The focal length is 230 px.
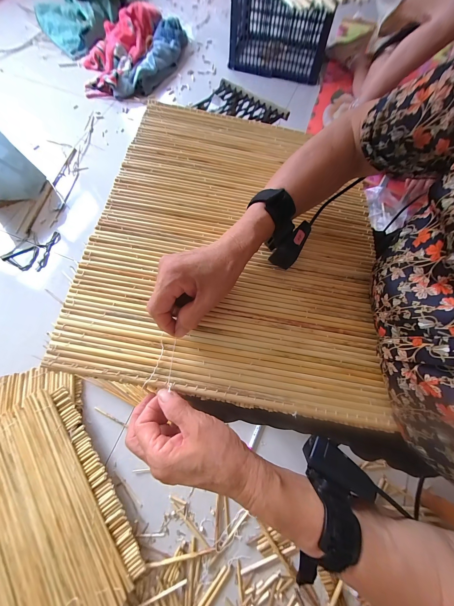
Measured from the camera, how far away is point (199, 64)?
1.245 meters

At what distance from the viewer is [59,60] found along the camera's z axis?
119.1 cm

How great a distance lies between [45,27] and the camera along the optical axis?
118.9 centimetres

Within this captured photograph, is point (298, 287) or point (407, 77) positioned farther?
point (407, 77)

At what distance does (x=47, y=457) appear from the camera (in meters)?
0.613

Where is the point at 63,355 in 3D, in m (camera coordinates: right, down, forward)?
(-0.191, 0.061, 0.272)

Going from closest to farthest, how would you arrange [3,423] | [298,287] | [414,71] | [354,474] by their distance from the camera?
1. [354,474]
2. [298,287]
3. [3,423]
4. [414,71]

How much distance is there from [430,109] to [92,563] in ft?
3.229

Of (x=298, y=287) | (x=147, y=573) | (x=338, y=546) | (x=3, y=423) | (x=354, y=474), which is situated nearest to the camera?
(x=338, y=546)

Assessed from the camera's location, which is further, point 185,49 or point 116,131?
point 185,49

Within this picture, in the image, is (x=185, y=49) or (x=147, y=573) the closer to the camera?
(x=147, y=573)

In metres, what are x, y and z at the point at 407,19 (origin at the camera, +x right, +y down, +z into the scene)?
(0.769, -1.206, 0.992)

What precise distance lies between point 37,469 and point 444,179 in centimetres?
95.4

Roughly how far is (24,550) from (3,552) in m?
0.047

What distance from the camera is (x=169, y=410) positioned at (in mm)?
237

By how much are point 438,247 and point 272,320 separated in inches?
7.05

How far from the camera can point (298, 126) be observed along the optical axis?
149.8 centimetres

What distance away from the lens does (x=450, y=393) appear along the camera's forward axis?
191mm

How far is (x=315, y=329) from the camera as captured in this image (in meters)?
0.306

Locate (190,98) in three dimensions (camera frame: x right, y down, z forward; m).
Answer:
(-0.199, -1.098, 1.254)

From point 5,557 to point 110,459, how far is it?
270 millimetres

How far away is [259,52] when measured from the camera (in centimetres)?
121.1

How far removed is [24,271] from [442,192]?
43.27 inches
